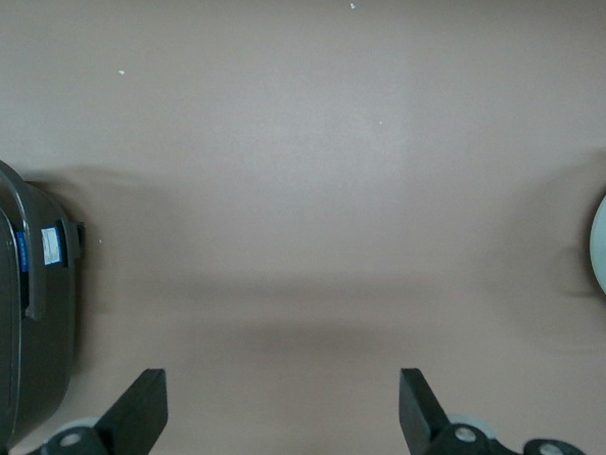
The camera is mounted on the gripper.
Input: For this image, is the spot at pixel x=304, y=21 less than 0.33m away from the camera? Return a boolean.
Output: false
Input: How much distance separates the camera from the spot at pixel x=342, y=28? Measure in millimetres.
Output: 547mm
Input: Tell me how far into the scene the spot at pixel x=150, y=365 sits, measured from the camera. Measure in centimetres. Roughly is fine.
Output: 60cm
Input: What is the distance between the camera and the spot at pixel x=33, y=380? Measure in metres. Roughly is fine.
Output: 0.47m
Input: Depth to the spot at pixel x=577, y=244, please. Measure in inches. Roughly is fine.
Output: 22in
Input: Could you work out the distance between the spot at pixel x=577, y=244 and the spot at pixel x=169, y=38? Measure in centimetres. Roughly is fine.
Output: 65cm
